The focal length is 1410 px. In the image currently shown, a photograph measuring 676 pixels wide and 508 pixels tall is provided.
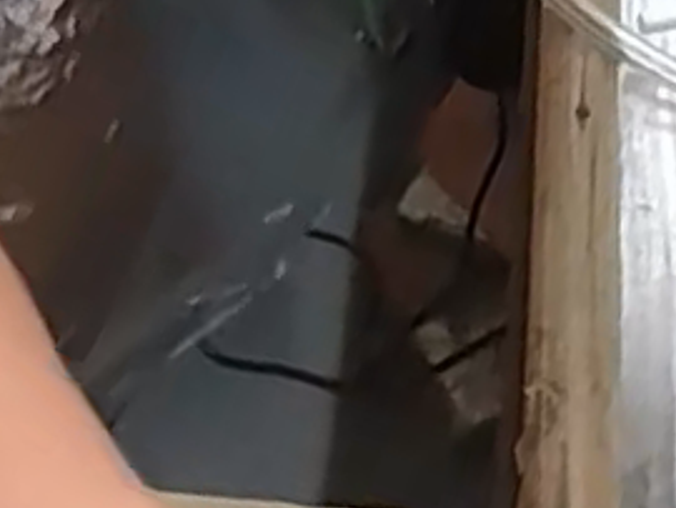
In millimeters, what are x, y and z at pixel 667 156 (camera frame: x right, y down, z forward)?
(80, -24, 335)

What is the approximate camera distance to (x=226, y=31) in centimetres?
98.4

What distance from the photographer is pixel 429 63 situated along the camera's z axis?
1.36 meters

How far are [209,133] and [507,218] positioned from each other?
0.23 metres

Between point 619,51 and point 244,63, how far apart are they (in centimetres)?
66.4

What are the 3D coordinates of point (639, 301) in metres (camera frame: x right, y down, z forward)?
(0.067, 0.011, 0.310)

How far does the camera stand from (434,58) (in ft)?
4.47

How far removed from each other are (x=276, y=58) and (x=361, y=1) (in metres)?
0.36

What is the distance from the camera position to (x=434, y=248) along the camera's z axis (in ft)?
3.81

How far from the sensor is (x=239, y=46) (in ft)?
3.24

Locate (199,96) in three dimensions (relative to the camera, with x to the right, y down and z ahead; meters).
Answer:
(-0.096, -0.110, 0.991)

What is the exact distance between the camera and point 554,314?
30.1 cm

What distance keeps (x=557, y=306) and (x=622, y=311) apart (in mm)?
18

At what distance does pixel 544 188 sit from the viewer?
0.33m

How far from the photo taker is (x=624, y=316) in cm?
31.0

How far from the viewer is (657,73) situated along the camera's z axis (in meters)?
0.34
